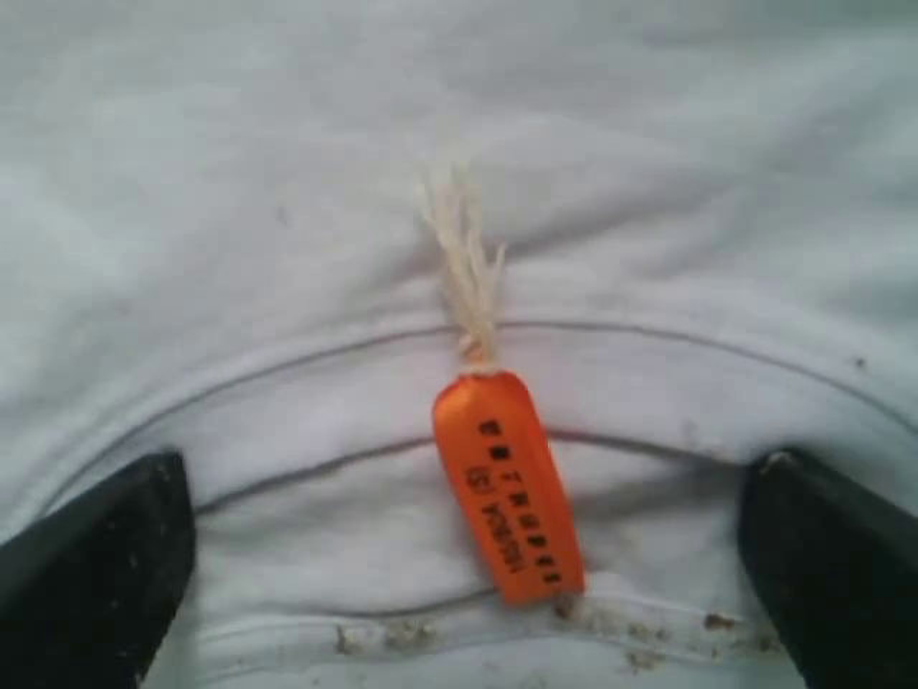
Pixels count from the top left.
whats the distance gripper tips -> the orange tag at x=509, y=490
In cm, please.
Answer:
1.9 centimeters
